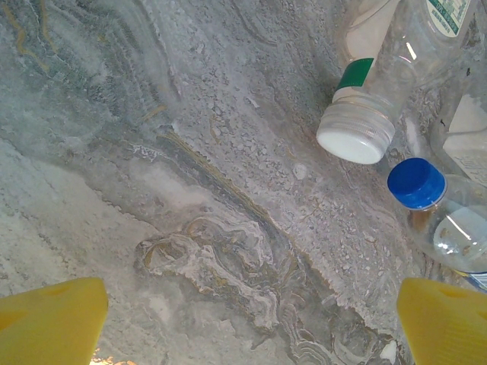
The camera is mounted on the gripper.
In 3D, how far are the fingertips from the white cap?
About 4.1 inches
